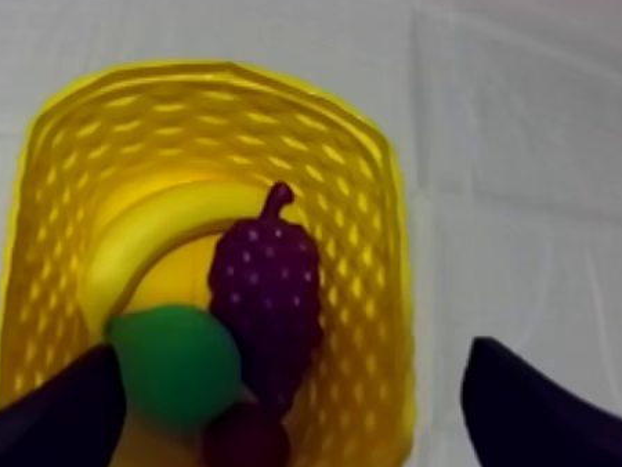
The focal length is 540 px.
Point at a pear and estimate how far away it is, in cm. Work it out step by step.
Location: (176, 365)
Opposite edges: (158, 305), (200, 427)
Span in the image = √((200 − 158)² + (427 − 305)²) = 129 px
True span ≈ 6.2 cm
Distance = focal length × true span ÷ span in the image = 540 × 6.2 ÷ 129 = 26.0 cm
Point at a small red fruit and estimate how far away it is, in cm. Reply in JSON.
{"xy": [248, 444], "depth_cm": 25.5}
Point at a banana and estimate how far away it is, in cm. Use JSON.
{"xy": [147, 238], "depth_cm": 27.9}
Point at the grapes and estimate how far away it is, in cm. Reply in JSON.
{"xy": [268, 293], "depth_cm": 27.6}
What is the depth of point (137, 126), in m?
0.27
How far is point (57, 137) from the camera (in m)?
0.23
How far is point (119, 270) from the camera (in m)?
0.27
